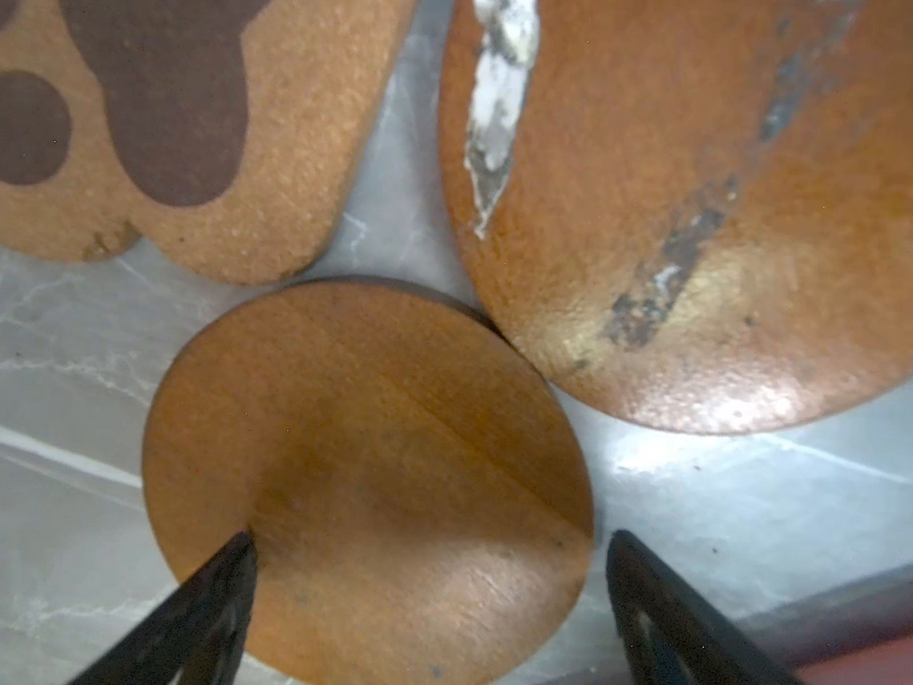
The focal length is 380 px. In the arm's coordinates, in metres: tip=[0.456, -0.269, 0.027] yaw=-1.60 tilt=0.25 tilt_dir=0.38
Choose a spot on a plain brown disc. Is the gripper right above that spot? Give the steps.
Plain brown disc: pixel (373, 463)
Spot straight below the gripper: (430, 552)
Error right in the image ≈ -0.014 m
Error up in the image ≈ 0.024 m
Image right, in the arm's axes = (cos(yaw), sin(yaw)) = (cos(-1.60), sin(-1.60)) = (-0.029, -1.000)
Image up, in the arm's axes = (-sin(yaw), cos(yaw)) = (1.000, -0.029)
Move = error right * image right + error up * image up = -0.014 * (-0.029, -1.000) + 0.024 * (1.000, -0.029) = (0.024, 0.013) m
Goal = tip + move = (0.456, -0.269) + (0.024, 0.013) = (0.480, -0.256) m
Distance to move = sqrt(0.024^2 + 0.013^2) = 0.027 m
Lined up (within 0.02 m)? 0.027 >= 0.02, so no
